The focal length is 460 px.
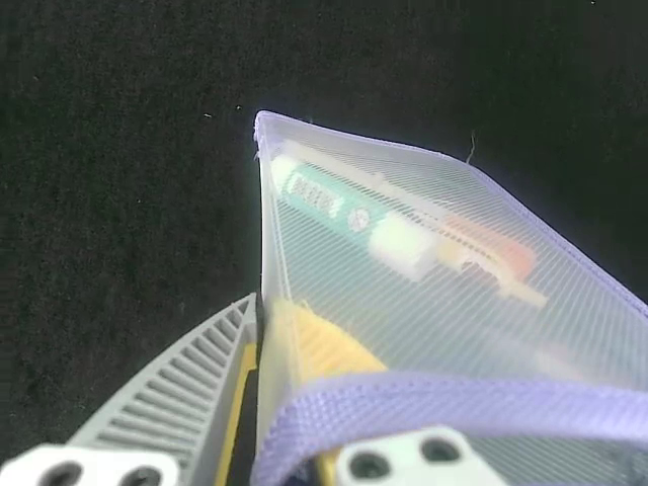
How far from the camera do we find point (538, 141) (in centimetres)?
35.8

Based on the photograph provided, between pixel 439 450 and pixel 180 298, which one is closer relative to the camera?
pixel 439 450

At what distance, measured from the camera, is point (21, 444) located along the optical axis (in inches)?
11.09

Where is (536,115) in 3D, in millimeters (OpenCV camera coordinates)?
(166, -99, 359)

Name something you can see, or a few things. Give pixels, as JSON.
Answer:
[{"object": "white block", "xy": [404, 245]}, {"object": "pouch", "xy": [436, 303]}, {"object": "table", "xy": [122, 153]}, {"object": "green-and-white tube", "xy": [324, 195]}]

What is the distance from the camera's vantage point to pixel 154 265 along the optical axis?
12.08 inches

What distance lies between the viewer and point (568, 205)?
0.360 meters

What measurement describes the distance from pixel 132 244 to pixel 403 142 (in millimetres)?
204

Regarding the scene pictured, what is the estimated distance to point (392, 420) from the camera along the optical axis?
8.6 cm

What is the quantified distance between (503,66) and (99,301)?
34.0 centimetres

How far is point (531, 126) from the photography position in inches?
14.07

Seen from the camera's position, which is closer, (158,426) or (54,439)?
(158,426)

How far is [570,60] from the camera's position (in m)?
0.366

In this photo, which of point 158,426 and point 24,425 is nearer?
point 158,426

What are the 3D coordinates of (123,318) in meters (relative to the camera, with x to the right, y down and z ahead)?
(-0.131, 0.049, 0.299)

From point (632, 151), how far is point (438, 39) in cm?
18.1

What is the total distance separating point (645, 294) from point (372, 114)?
0.270m

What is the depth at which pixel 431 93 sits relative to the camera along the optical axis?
34.6cm
